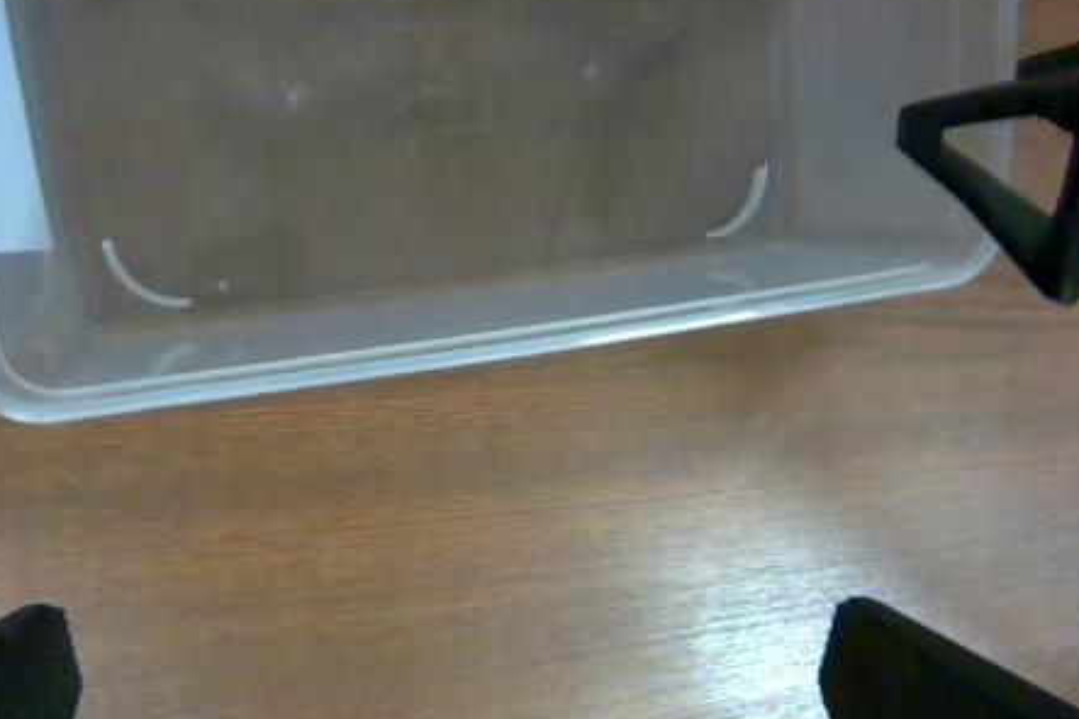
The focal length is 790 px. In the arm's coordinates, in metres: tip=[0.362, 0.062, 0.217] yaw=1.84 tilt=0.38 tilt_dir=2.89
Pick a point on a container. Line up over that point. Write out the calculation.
Container: at (303, 154)
Spot straight below the gripper: (343, 374)
Offset right in the picture: about -0.016 m
Offset up in the picture: about 0.086 m
Picture right, in the arm's axes = (cos(yaw), sin(yaw)) = (cos(1.84), sin(1.84)) = (-0.266, 0.964)
Picture up, in the arm's axes = (-sin(yaw), cos(yaw)) = (-0.964, -0.266)
Move = offset right * picture right + offset up * picture up = -0.016 * (-0.266, 0.964) + 0.086 * (-0.964, -0.266) = (-0.079, -0.038) m
Goal = tip + move = (0.362, 0.062) + (-0.079, -0.038) = (0.283, 0.024) m
Distance to move = sqrt((-0.079)^2 + (-0.038)^2) = 0.088 m
Lined up already (within 0.02 m)? 0.088 >= 0.02, so no
